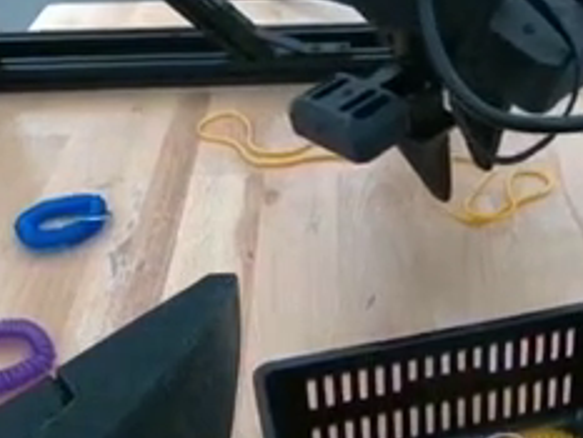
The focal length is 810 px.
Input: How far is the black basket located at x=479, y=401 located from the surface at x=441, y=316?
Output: Looks like 7.8 centimeters.
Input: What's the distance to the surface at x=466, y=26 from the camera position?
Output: 30.4 centimeters.
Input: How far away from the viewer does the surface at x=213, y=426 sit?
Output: Approximately 9.3 centimeters.
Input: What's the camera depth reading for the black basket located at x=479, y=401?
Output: It's about 33.9 centimeters away.
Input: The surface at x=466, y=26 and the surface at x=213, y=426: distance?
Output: ~24.5 centimeters
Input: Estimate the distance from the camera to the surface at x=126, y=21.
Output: Depth: 73.0 centimeters.
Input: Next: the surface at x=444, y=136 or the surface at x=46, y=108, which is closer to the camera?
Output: Closer: the surface at x=444, y=136
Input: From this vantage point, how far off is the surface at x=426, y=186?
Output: 45.6 centimeters, roughly.
